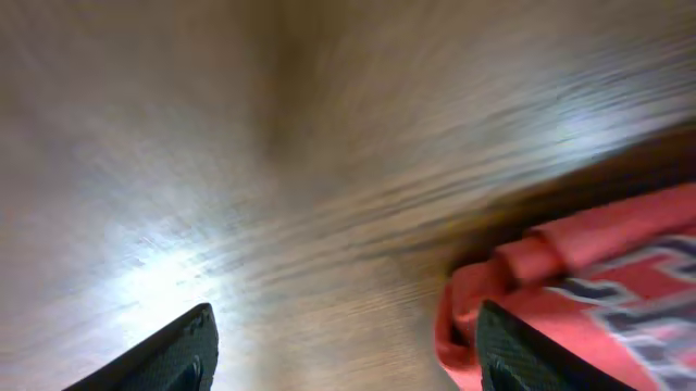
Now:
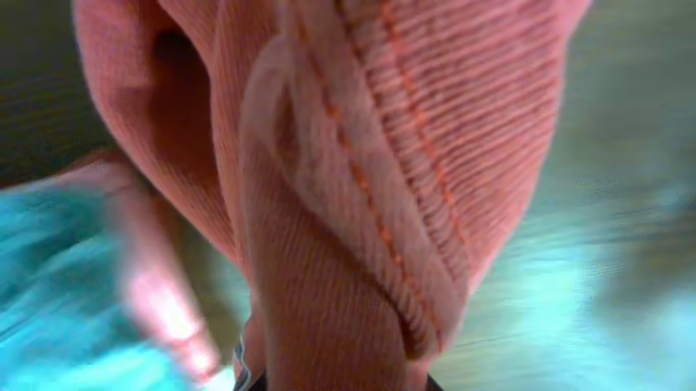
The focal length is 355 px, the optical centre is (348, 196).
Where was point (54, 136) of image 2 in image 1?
out of view
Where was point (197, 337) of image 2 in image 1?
out of view
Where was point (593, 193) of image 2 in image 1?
[324, 170]
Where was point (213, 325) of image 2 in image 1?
out of view
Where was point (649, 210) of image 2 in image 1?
[461, 184]
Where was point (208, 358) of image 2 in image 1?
out of view
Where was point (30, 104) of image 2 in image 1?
out of view
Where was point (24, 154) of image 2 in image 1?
out of view
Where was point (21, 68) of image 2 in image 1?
out of view
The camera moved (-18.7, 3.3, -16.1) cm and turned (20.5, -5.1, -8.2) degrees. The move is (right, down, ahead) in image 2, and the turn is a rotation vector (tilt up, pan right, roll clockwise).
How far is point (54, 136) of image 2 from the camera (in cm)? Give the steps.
In image 1: out of view, so can't triangulate
Depth by eye ≈ 27.3 cm
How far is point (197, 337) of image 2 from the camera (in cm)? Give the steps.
In image 1: out of view, so can't triangulate
Depth by eye ≈ 29.6 cm
